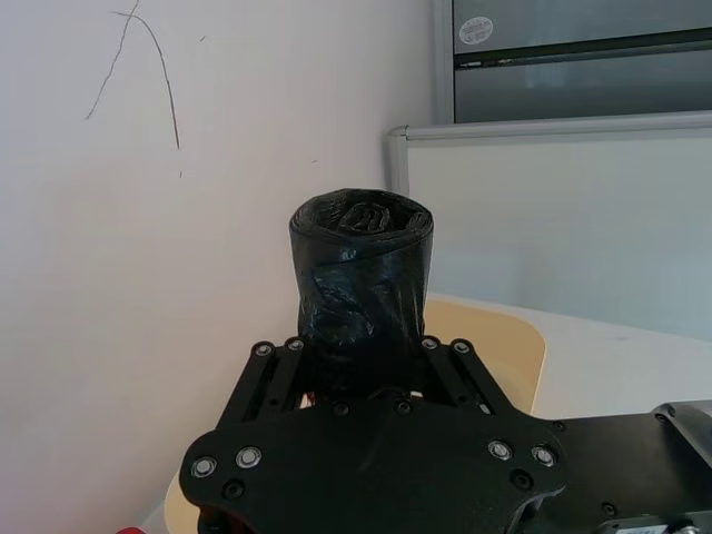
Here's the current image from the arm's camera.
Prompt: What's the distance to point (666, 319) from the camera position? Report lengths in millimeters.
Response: approx. 689 millimeters

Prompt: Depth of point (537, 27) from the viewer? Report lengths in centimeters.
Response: approx. 94.0 centimeters

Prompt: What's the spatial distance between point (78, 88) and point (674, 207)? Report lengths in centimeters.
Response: approx. 72.7 centimeters

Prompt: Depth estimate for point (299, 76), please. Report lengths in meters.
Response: approx. 0.507 meters

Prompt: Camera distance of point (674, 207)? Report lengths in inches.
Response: approx. 24.6 inches

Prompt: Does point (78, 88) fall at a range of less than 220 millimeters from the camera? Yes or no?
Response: no

